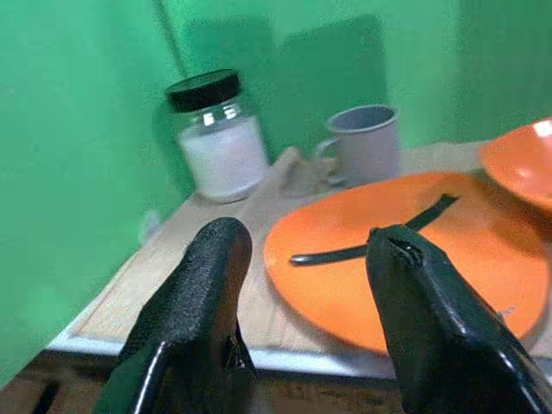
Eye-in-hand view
Operator: Which sits further from the lens, the spot at (389,151) or the spot at (330,396)?
Robot: The spot at (389,151)
Operator: Check if the spot at (377,241) is closer to camera than the spot at (122,174).
Robot: Yes
Operator: For this image, is the camera closer to the spot at (521,130) or not, when compared with the spot at (118,127)?
Robot: Yes
Operator: How far is the spot at (326,197) from where the picture was taken? Roughly is fine.
Robot: 408 millimeters
Operator: Please estimate how far the spot at (389,151) lies from the spot at (377,241). Roughly is fine.
Robot: 339 millimeters
Operator: Please give distance of the spot at (326,197) from the spot at (118,127). Roughly is fine.
Robot: 261 millimeters
